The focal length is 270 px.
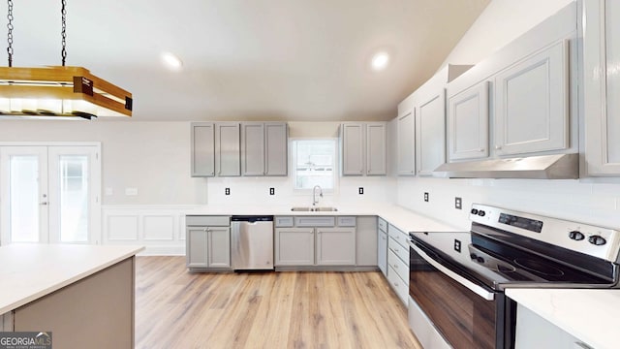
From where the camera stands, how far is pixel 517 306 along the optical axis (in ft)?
3.90

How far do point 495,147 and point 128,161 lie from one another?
507 centimetres

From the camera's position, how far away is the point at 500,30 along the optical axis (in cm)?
224

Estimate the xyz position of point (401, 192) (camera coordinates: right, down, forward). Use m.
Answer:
(1.43, 0.28, 4.16)

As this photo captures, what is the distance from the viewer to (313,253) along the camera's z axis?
371 centimetres

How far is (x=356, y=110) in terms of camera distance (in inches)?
160

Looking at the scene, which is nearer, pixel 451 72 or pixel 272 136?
pixel 451 72

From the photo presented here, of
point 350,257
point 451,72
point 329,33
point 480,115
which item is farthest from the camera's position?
point 350,257

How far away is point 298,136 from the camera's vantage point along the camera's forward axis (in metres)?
4.37

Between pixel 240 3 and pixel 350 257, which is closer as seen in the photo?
pixel 240 3

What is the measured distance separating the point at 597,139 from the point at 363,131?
3.01 meters

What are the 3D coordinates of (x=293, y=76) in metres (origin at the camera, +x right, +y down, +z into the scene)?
(-0.21, -1.25, 3.38)

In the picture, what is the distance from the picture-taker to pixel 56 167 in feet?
14.5

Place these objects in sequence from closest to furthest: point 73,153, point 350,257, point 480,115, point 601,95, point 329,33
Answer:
point 601,95 → point 480,115 → point 329,33 → point 350,257 → point 73,153

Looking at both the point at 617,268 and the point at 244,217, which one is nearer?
the point at 617,268

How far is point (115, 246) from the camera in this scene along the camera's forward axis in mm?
2008

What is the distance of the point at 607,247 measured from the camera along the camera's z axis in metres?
1.20

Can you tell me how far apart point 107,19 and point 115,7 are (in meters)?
0.22

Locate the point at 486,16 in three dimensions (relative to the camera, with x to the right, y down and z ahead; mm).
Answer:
(1636, -1457, 2465)

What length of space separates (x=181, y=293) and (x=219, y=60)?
2764 millimetres

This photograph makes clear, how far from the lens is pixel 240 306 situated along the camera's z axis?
2.81 metres

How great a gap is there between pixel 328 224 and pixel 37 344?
9.51 ft

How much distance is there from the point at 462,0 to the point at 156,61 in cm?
331
